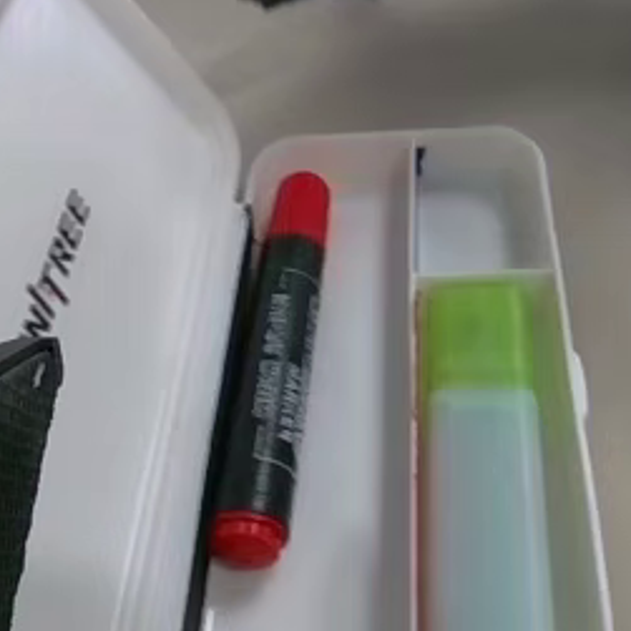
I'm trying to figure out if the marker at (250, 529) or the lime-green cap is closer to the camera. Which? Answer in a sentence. Comparing the marker at (250, 529) and the lime-green cap, the smaller distance from the camera belongs to the marker.
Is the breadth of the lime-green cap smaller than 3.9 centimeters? yes
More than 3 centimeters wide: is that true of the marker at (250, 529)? no
